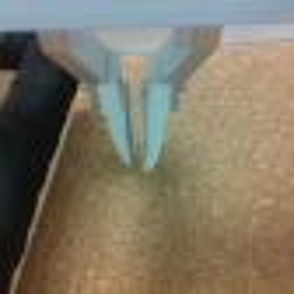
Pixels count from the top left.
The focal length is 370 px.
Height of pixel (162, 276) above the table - 0 cm
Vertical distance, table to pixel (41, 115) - 16 cm
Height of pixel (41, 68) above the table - 16 cm
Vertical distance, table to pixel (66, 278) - 0 cm
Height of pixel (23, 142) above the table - 16 cm
